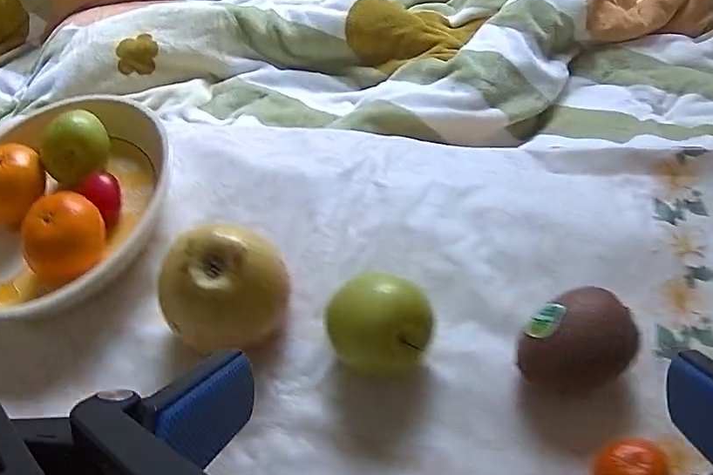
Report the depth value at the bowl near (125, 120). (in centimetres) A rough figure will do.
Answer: approximately 43 cm
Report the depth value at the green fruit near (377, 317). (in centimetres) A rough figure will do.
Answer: approximately 30 cm
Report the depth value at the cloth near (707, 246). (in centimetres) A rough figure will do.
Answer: approximately 38 cm
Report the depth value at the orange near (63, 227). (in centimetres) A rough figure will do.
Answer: approximately 33 cm
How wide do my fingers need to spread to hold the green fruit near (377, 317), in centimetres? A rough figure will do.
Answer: approximately 5 cm
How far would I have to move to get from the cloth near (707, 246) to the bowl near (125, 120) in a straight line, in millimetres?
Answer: approximately 403 mm
